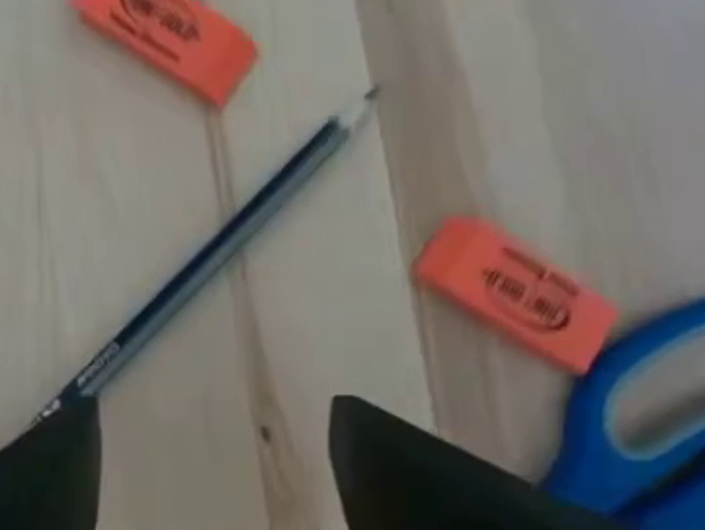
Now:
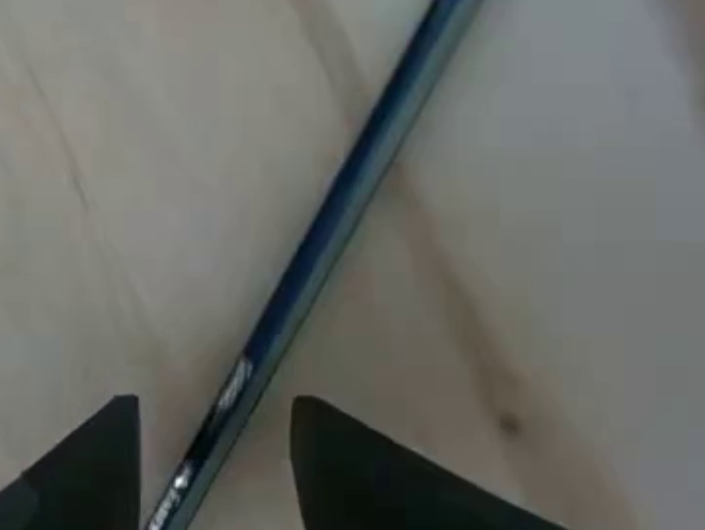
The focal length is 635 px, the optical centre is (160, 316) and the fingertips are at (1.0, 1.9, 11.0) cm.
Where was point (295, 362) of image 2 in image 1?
[148, 353]
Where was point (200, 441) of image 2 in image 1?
[70, 387]
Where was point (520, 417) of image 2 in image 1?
[273, 431]
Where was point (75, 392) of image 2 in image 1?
out of view
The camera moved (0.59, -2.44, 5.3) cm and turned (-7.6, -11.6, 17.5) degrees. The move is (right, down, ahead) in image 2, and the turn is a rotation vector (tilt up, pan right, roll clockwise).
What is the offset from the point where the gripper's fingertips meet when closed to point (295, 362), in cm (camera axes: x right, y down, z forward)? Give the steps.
Same point in image 1: (148, 353)
Lens distortion: small
Corrected for the turn = (148, 353) rotated by (7.6, 11.6, -17.5) degrees = (275, 252)
Disparity in y = 252 - 362 = -110 px
Pixels from centre = 252 - 316 = -64 px
Depth = (focal length * move down - pixels from centre * move ahead) / disparity = (635 * (-2.44) - (-64) * 5.3) / (-110) = (-1549.4 - (-339.2)) / (-110) = -1210.2 / (-110) = 11.0 cm
Right of the camera = (x - centre x) * depth / focal length = (295 - 160) * 11.0 / 635 = 2.3 cm
Down from the camera = (y - centre y) * depth / focal length = (362 - 316) * 11.0 / 635 = 0.8 cm
From the fingertips = (right, down, depth) - fingertips = (2.3, 0.8, 11.0) - (1.0, 1.9, 11.0) = (1.3, -1.1, 0.0) cm
Is that point where the fingertips would close? maybe
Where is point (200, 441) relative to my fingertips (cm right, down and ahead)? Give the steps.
Same point in image 1: (70, 387)
Lens distortion: small
Corrected for the turn = (70, 387) rotated by (7.6, 11.6, -17.5) degrees = (210, 307)
Disparity in y = 307 - 441 = -134 px
Pixels from centre = 307 - 316 = -9 px
Depth = (focal length * move down - pixels from centre * move ahead) / disparity = (635 * (-2.44) - (-9) * 5.3) / (-134) = (-1549.4 - (-47.7)) / (-134) = -1501.7 / (-134) = 11.2 cm
Right of the camera = (x - centre x) * depth / focal length = (200 - 160) * 11.2 / 635 = 0.7 cm
Down from the camera = (y - centre y) * depth / focal length = (441 - 316) * 11.2 / 635 = 2.2 cm
From the fingertips = (right, down, depth) - fingertips = (0.7, 2.2, 11.2) - (1.0, 1.9, 11.0) = (-0.3, 0.3, 0.2) cm
Is that point where the fingertips would close? yes
